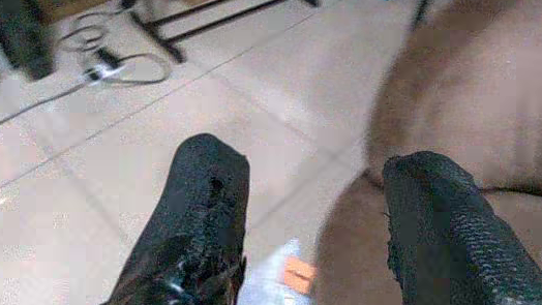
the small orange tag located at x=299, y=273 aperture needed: 0.043m.
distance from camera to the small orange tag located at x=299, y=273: 0.594m.
